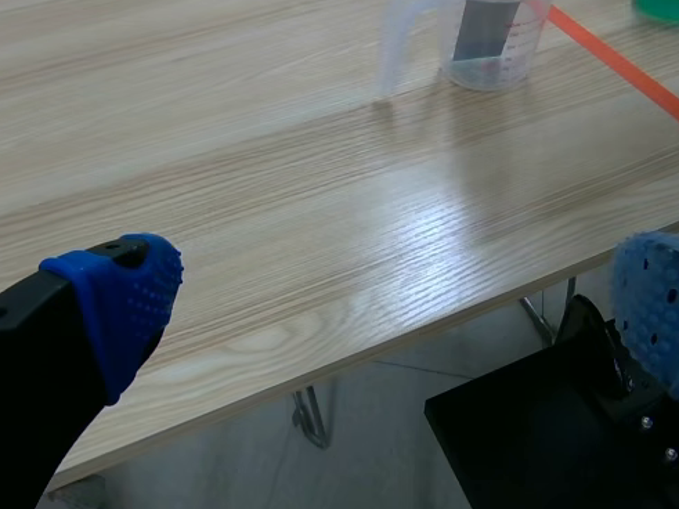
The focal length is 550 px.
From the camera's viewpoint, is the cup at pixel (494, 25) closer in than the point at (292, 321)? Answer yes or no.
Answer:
No
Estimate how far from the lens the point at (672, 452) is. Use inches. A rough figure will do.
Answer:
18 in
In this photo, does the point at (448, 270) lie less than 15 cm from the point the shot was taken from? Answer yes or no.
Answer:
No
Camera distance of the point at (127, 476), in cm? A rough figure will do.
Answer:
101 cm
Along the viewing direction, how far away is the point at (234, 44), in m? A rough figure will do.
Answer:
0.50 m
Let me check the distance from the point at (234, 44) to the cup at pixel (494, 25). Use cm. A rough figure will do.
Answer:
25 cm
